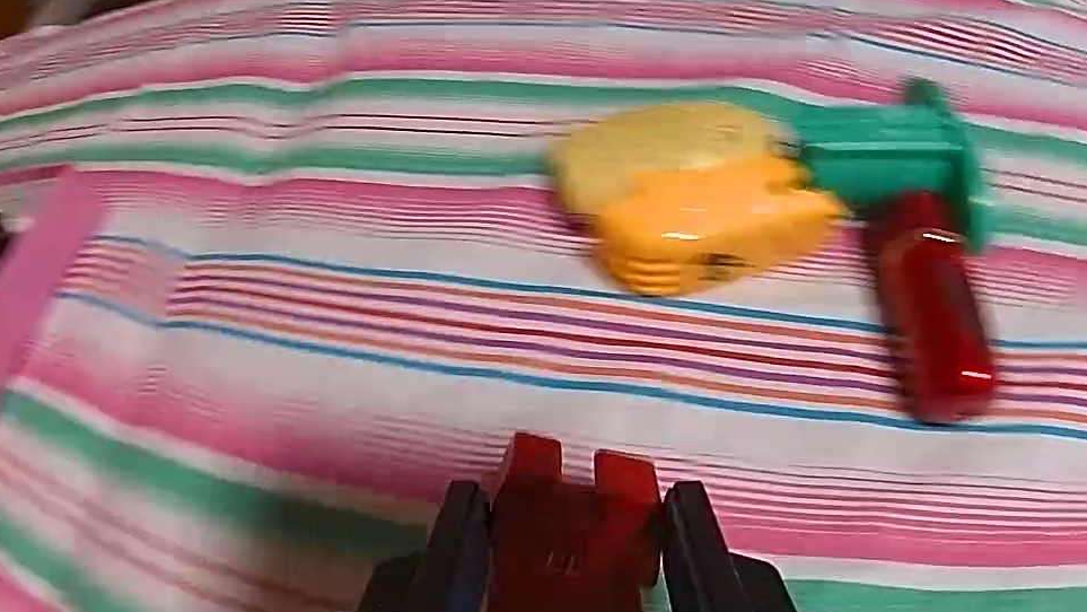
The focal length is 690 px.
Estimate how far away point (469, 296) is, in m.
0.21
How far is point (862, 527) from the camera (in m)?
0.16
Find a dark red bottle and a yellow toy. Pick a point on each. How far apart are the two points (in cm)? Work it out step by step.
Dark red bottle: pixel (925, 294), depth: about 17.3 cm
Yellow toy: pixel (680, 227), depth: about 18.8 cm
Gap in the image plane: about 6.9 cm
Depth gap = 18.8 - 17.3 = 1.5 cm
Straight-line distance = sqrt(gap in the image plane^2 + depth gap^2) = sqrt(6.9^2 + 1.5^2) = 7.1 cm
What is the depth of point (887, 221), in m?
0.19
